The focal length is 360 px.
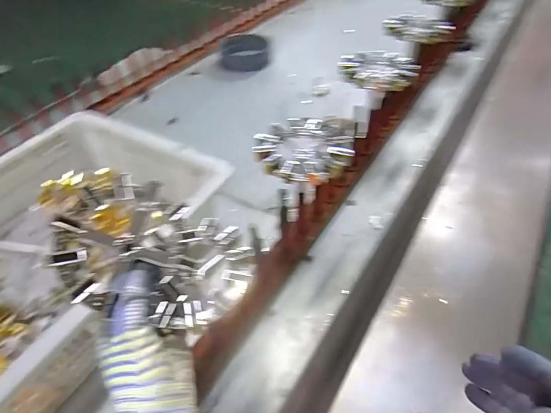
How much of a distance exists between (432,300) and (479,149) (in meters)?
0.51

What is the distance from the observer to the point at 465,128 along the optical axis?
1.03 meters

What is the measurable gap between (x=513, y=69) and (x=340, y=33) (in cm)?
61.6

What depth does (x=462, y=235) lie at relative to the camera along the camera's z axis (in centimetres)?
80.8

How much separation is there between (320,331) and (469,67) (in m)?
0.84

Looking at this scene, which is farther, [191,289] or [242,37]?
[242,37]

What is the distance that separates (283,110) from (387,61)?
0.31m

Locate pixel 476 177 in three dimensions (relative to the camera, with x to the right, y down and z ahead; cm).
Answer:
(51.2, -7.4, 89.7)

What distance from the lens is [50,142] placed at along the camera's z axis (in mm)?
651

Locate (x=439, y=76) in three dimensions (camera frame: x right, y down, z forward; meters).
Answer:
(0.416, -0.328, 0.908)

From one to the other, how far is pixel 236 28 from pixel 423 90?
638 millimetres

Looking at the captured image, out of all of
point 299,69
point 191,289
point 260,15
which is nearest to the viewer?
point 191,289

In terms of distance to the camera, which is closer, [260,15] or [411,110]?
[411,110]

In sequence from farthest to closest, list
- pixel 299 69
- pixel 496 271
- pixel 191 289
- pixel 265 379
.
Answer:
pixel 299 69
pixel 496 271
pixel 265 379
pixel 191 289

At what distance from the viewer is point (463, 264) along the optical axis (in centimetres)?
76.1

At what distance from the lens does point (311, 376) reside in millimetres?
529

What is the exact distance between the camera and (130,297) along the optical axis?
29.4cm

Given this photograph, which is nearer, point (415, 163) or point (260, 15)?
point (415, 163)

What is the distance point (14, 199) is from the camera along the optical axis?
2.093 ft

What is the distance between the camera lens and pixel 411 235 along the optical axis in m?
0.82

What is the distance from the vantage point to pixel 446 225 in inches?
33.12

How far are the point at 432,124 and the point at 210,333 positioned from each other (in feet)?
2.15

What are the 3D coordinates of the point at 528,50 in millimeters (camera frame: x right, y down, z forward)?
(902, -553, 1261)
